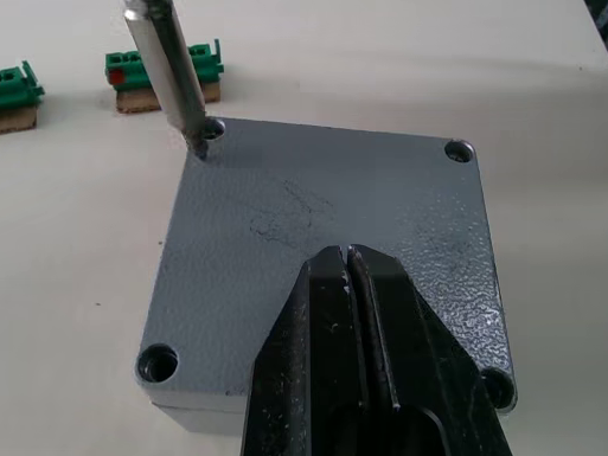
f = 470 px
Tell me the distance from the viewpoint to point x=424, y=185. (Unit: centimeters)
11.8 centimeters
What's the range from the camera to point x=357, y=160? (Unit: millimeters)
119 millimeters
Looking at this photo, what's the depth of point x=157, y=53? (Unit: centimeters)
9.6 centimeters
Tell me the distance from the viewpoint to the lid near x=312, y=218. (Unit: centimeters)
10.9 centimeters
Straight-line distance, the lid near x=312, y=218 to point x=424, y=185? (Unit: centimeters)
3.1 centimeters
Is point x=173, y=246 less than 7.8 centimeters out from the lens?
no
